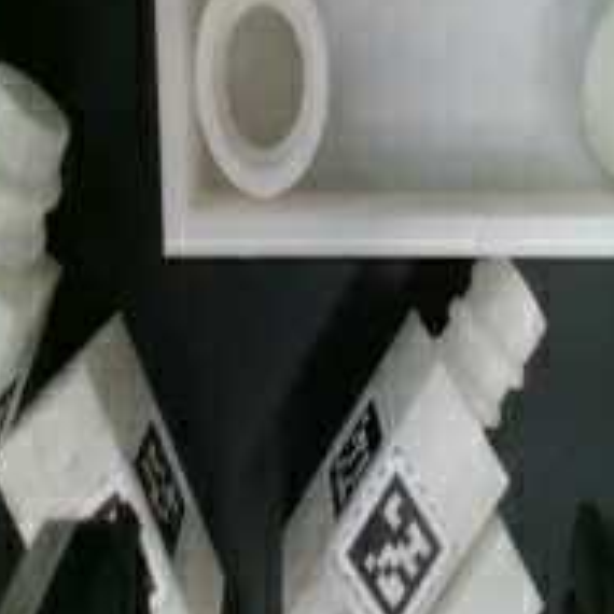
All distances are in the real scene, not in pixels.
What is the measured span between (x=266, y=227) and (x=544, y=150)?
9.4 cm

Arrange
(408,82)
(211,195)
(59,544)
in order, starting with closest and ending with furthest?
1. (59,544)
2. (211,195)
3. (408,82)

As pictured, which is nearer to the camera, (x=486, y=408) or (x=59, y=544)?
(x=59, y=544)

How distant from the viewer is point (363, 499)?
148 millimetres

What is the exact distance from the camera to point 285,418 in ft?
0.568

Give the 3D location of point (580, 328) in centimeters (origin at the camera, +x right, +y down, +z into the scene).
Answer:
(9.4, 0.4, 17.3)

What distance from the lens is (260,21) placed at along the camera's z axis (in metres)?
0.151

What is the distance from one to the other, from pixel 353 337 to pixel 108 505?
0.079 meters

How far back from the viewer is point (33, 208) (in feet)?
0.459

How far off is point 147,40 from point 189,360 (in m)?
0.057

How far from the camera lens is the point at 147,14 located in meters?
0.152

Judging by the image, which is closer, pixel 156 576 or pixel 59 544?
pixel 59 544

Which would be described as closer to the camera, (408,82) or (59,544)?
(59,544)

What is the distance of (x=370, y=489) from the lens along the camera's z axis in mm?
147

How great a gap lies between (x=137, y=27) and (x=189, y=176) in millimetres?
42

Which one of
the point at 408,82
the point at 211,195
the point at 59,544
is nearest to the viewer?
the point at 59,544

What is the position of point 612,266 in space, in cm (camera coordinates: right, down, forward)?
(10.3, -0.8, 17.1)

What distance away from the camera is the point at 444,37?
0.514 ft

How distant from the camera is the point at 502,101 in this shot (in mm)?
160

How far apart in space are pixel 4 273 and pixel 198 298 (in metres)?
0.053

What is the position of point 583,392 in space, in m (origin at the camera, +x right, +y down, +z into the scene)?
(0.097, 0.017, 0.177)

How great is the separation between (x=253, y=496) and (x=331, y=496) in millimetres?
30

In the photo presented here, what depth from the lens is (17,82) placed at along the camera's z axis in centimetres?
14.0
